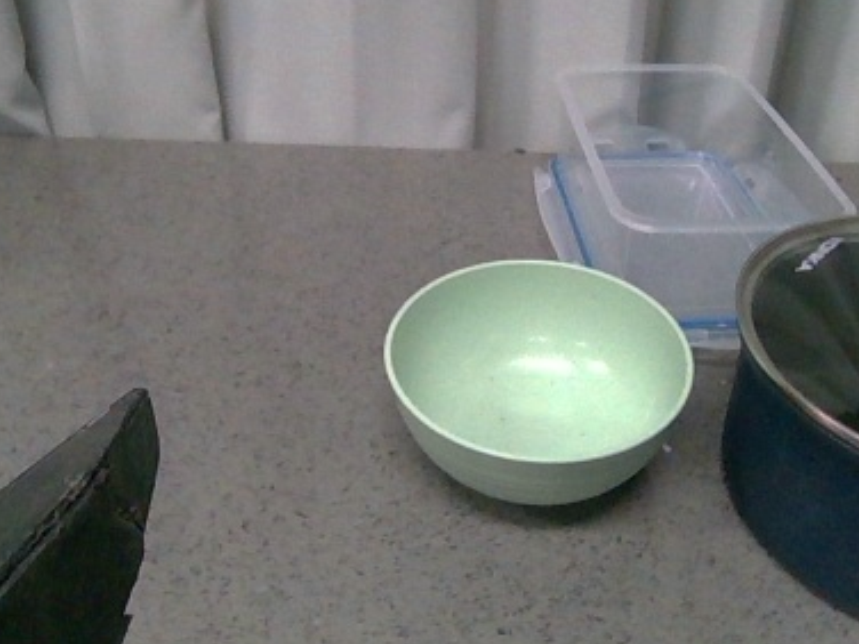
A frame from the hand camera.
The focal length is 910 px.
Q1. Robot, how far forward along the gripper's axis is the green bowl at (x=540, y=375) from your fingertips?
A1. 27.5 centimeters

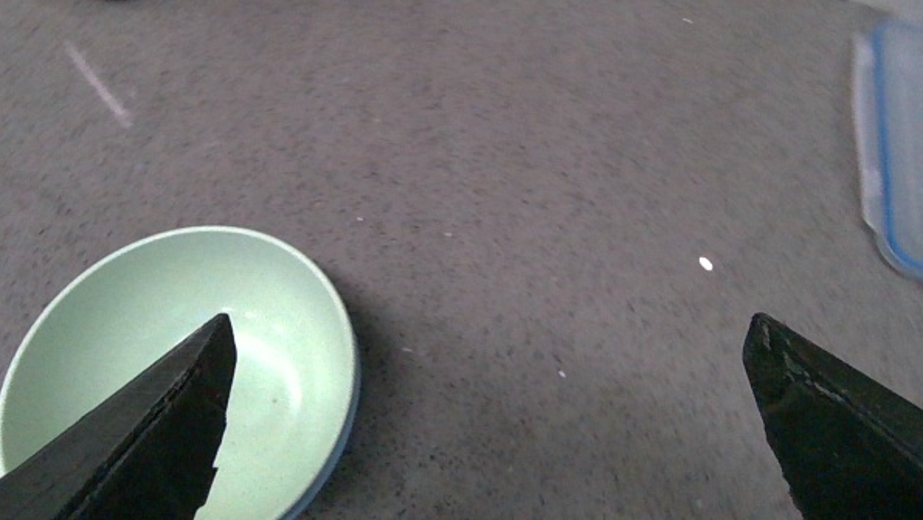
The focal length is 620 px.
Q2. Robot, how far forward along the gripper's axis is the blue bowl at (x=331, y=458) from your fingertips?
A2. 7.3 centimeters

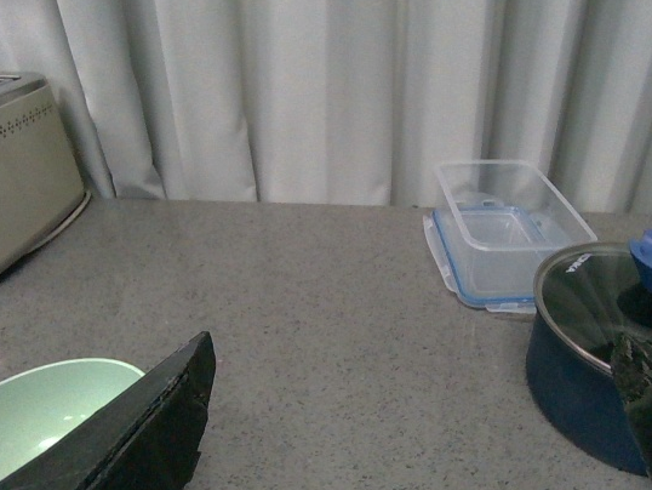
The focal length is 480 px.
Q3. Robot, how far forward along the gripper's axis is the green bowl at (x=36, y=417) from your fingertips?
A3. 15.1 centimeters

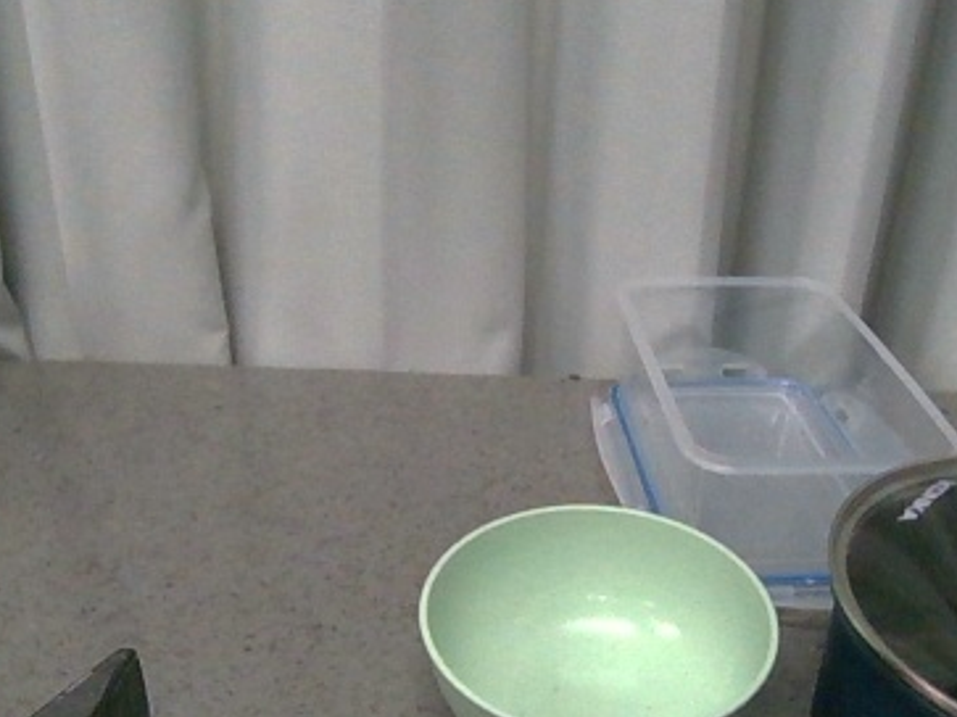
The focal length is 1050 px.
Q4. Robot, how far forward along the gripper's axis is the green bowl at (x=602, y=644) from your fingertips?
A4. 26.9 centimeters

